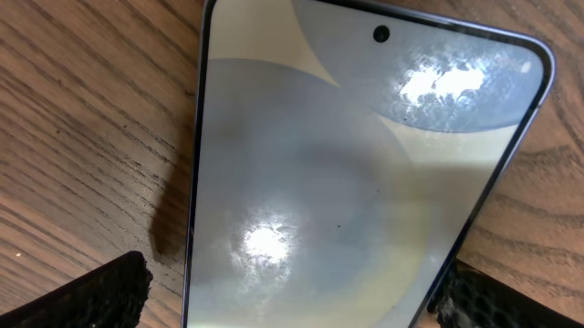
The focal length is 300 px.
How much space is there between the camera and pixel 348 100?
73 millimetres

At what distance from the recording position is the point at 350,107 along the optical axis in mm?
73

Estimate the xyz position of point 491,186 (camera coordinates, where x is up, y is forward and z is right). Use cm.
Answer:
(-0.6, 8.1, 5.4)

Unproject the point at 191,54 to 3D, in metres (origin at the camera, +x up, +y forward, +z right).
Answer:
(0.028, 0.074, -0.025)

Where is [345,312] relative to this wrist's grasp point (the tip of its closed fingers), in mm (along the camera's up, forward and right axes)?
(-16, 3, 18)

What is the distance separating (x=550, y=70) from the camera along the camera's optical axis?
69mm

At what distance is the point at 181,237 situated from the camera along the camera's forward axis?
98 millimetres

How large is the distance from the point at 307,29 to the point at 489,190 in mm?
65

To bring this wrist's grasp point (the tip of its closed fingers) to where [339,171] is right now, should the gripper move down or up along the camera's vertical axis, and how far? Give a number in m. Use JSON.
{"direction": "up", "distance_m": 0.032}

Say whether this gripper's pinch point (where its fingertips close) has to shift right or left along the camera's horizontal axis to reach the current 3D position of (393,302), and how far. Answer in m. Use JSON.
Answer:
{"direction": "right", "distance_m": 0.034}

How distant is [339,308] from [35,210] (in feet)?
0.349

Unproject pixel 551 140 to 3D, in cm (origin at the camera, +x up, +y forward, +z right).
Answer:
(0.6, 7.7, 6.8)

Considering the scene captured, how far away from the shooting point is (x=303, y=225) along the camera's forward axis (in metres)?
0.087

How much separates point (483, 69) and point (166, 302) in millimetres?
126

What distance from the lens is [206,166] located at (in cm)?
8.4

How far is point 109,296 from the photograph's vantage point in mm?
77

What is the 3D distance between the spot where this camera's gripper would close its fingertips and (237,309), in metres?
0.026

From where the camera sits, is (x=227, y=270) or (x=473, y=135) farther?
(x=227, y=270)

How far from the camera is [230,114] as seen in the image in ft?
0.255

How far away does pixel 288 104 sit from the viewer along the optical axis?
0.245 ft

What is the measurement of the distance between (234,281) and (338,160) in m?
0.055

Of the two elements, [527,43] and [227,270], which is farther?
[227,270]

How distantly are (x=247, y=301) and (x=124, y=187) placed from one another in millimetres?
55

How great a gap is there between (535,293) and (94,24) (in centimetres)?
15.3

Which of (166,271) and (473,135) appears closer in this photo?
(473,135)
